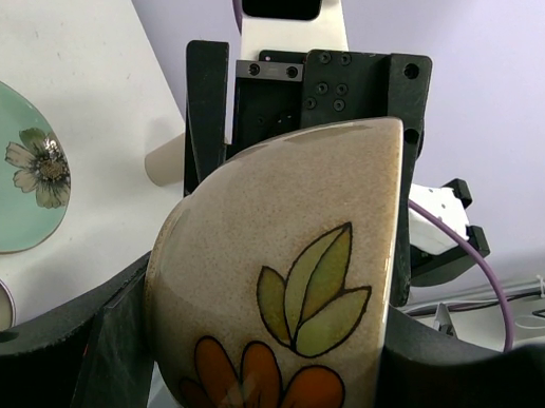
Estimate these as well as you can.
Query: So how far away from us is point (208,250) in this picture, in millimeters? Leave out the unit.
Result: 95
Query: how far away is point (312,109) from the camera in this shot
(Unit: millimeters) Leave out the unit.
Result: 214
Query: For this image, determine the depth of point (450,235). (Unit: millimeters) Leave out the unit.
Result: 434
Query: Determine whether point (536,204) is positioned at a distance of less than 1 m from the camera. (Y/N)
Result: Y
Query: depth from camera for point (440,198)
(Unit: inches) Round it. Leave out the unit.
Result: 18
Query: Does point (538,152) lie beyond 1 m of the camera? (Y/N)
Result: N
